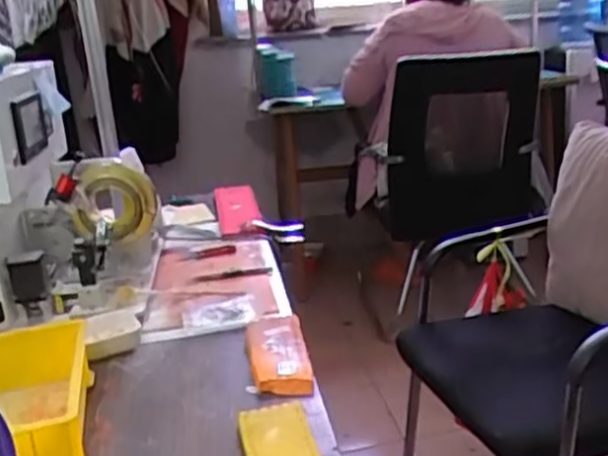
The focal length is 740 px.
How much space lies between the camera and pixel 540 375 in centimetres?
122.7

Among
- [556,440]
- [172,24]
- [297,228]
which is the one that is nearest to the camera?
[556,440]

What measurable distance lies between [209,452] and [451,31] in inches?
50.64

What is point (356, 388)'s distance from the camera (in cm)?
209.5

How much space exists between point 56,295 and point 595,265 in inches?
39.10

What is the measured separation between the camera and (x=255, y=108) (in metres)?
2.078

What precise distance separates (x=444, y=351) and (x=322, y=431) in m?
0.619

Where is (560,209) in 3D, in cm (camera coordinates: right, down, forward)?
(52.5, -3.7, 149.2)

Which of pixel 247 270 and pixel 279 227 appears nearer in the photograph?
pixel 247 270

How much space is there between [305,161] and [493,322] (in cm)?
114.2

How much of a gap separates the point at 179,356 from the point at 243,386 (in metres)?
0.123

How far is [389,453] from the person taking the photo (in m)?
1.884

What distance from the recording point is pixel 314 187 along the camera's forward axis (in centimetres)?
240.5

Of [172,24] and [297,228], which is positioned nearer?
[297,228]

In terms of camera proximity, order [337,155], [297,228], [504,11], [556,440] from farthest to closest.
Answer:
[337,155] > [504,11] > [297,228] > [556,440]

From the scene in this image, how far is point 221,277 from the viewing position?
3.637 feet

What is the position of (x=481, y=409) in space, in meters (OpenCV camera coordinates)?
(0.285, 0.292, 1.178)

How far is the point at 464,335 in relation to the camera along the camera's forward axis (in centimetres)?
137.7

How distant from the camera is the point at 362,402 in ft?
6.656

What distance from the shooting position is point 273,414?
2.449ft

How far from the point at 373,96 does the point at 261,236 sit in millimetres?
919

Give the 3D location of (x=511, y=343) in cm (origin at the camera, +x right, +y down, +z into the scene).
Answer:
(38.0, 21.2, 133.7)

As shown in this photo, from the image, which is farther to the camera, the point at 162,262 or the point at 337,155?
the point at 337,155
